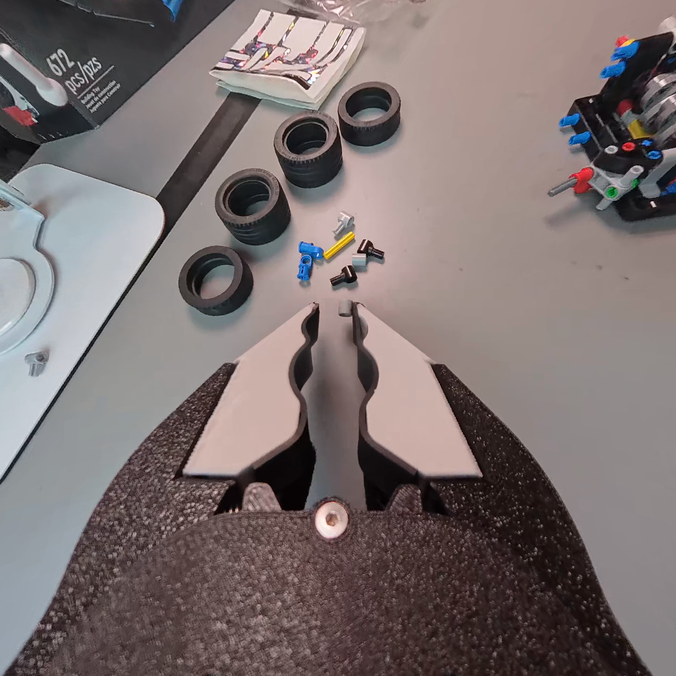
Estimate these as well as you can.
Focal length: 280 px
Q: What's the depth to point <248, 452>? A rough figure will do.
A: 0.07 m.
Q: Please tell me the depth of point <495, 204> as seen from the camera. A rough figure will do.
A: 0.17 m.
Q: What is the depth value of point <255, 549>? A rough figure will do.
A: 0.05 m.
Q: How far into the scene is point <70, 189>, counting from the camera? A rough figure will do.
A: 0.23 m.
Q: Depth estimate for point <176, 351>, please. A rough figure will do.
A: 0.18 m.
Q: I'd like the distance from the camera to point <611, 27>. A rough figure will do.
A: 0.20 m.
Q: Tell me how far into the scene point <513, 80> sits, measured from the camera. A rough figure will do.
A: 0.20 m.
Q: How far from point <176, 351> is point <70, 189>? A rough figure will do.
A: 0.18 m.
